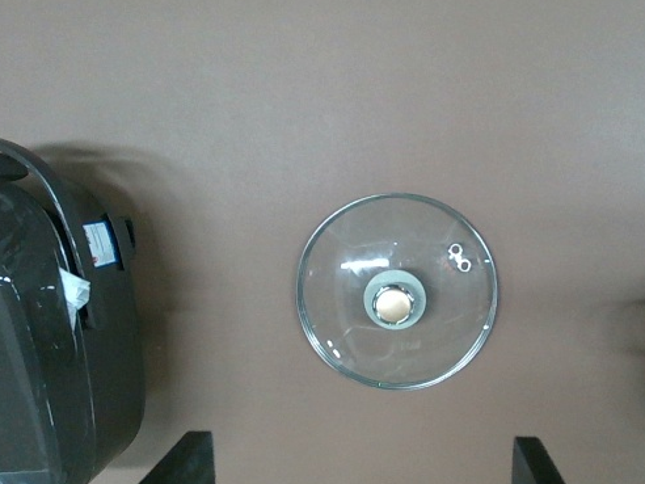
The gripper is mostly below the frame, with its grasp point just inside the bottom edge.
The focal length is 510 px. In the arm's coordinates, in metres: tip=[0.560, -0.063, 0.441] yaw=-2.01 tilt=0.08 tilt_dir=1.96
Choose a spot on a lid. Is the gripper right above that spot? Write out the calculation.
Lid: at (396, 289)
Spot straight below the gripper: (407, 272)
Offset right in the picture ≈ -0.011 m
Offset up in the picture ≈ -0.014 m
Picture right, in the arm's axes = (cos(yaw), sin(yaw)) = (cos(-2.01), sin(-2.01)) = (-0.425, -0.905)
Picture up, in the arm's axes = (-sin(yaw), cos(yaw)) = (0.905, -0.425)
Move = offset right * picture right + offset up * picture up = -0.011 * (-0.425, -0.905) + (-0.014) * (0.905, -0.425) = (-0.008, 0.016) m
Goal = tip + move = (0.560, -0.063) + (-0.008, 0.016) = (0.552, -0.047) m
Distance to move = sqrt((-0.008)^2 + 0.016^2) = 0.018 m
Lined up (within 0.02 m)? 0.018 < 0.02, so yes
